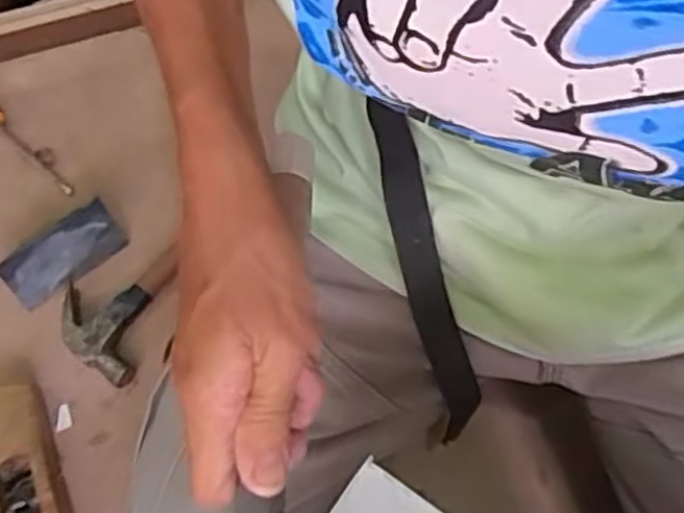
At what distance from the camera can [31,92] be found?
2.968ft

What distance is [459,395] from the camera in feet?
1.660

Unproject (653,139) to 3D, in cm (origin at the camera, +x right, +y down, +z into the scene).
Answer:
(10.7, -4.0, 26.4)

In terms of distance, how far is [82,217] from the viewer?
0.758 meters

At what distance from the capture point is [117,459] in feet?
2.296

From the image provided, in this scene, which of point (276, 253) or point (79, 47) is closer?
point (276, 253)

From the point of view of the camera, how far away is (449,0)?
9.20 inches

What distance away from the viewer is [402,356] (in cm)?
48.8

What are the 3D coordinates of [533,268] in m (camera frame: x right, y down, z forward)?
(0.108, 0.006, 0.441)

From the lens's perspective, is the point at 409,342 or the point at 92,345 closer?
the point at 409,342

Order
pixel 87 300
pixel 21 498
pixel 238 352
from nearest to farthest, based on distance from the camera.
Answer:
pixel 238 352
pixel 21 498
pixel 87 300

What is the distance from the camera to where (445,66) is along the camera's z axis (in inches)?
10.29

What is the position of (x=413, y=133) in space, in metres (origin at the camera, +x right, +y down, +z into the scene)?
(0.039, -0.066, 0.416)

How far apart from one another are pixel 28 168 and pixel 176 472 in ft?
1.576

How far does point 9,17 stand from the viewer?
3.038 ft

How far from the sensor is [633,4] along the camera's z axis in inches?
8.04

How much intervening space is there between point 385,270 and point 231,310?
0.564 feet

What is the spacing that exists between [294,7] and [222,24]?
56mm

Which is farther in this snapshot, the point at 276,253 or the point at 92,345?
the point at 92,345

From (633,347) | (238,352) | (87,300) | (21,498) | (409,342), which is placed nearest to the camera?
(238,352)

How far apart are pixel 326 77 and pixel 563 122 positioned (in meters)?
0.220

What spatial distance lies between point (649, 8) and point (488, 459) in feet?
1.766

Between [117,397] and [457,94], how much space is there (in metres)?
0.542
